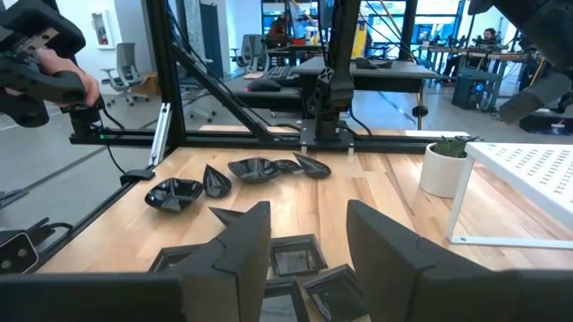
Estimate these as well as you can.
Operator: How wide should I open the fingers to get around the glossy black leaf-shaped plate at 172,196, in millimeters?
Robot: The glossy black leaf-shaped plate at 172,196: about 77 mm.
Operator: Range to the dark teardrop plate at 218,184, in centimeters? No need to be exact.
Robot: Somewhere near 51 cm.
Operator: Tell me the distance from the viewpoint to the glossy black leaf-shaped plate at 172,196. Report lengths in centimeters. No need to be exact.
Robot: Its depth is about 46 cm.
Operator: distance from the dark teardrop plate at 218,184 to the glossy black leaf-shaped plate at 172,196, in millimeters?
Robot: They're about 80 mm apart.
